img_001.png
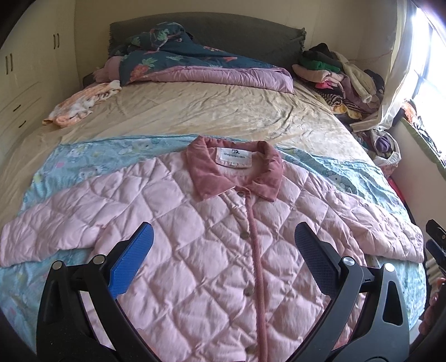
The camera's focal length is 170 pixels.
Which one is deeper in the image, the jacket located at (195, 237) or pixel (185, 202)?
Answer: Pixel (185, 202)
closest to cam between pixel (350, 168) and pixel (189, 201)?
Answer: Pixel (189, 201)
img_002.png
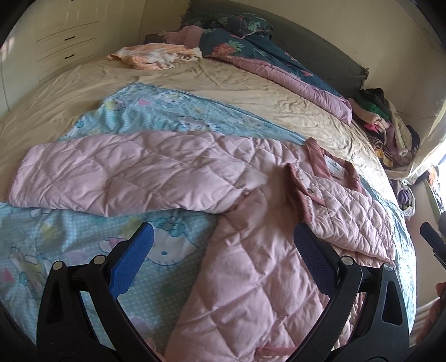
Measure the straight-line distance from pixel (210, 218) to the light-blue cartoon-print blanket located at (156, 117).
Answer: 26.1 cm
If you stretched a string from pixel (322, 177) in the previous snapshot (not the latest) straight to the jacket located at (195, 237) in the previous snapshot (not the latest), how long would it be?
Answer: 39.8 cm
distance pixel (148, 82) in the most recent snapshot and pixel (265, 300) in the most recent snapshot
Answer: 66.0 cm
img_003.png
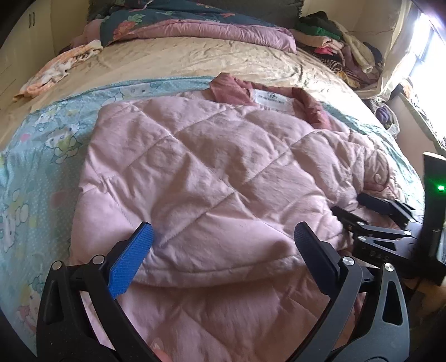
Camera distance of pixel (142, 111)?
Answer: 15.3 cm
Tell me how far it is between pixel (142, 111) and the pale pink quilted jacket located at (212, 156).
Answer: 9.1 cm
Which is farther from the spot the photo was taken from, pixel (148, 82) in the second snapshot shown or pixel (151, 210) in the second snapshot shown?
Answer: Pixel (148, 82) in the second snapshot shown
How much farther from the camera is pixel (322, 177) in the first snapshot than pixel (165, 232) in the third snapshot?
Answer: 35.1 cm
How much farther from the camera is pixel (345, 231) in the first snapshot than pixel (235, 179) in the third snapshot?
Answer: 15.6 cm
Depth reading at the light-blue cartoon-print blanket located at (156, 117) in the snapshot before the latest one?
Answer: 35.4 cm
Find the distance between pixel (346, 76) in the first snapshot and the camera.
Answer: 108.5 cm
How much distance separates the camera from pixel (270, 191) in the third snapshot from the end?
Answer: 35.8 cm
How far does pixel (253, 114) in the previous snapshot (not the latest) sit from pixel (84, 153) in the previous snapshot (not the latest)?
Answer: 45.0 cm
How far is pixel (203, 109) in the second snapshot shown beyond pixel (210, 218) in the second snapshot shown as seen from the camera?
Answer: 21.0 cm
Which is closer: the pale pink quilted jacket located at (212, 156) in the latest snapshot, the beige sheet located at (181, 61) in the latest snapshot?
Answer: The pale pink quilted jacket
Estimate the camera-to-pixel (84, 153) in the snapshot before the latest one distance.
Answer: 21.7 cm
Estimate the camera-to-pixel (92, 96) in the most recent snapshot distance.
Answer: 26.8 cm
